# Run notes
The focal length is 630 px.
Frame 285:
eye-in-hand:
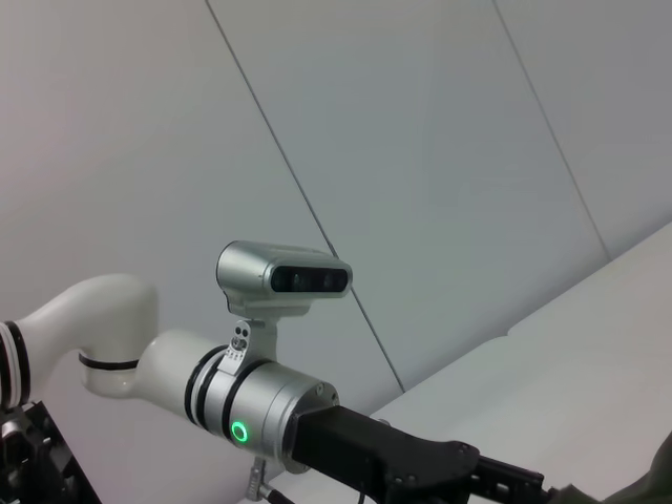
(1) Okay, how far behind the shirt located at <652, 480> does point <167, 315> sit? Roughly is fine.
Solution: 36 centimeters
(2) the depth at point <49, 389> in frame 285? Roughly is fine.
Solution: 74 centimeters
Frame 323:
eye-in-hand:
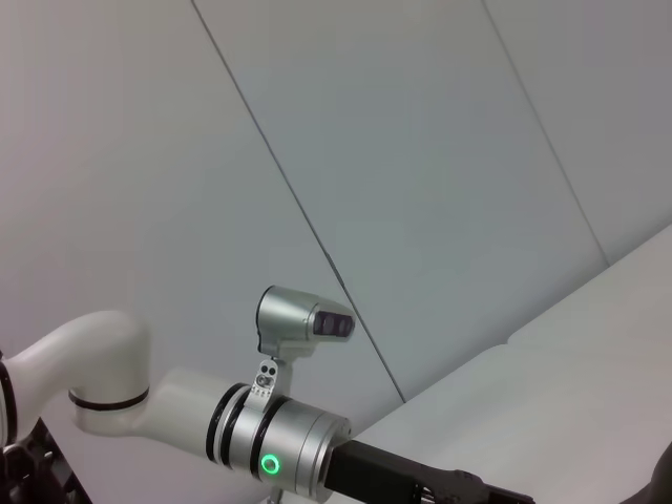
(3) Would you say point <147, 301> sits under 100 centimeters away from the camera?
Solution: Yes
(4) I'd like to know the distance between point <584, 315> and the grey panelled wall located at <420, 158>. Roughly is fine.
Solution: 30 centimeters
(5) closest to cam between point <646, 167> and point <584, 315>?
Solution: Point <584, 315>
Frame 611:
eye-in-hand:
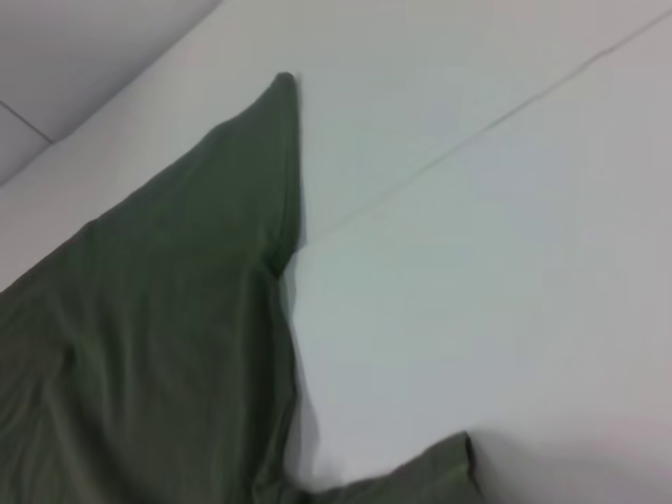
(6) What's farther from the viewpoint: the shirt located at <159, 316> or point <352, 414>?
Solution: The shirt located at <159, 316>
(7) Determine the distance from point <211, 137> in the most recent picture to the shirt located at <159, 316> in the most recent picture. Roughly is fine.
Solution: 22 centimeters
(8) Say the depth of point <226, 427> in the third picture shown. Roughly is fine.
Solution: 36 centimeters
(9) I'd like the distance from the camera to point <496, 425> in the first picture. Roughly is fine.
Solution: 64 centimeters
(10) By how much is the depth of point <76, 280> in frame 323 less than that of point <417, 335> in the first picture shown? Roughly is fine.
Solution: 14 centimeters
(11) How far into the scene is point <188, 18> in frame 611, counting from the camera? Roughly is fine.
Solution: 93 centimeters
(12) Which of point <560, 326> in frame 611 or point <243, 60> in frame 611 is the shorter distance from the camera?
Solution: Point <560, 326> in frame 611
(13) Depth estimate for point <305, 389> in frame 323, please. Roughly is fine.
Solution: 85 centimeters
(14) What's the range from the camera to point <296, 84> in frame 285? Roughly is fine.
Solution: 84 centimeters
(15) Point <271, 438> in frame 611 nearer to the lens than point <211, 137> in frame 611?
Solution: Yes
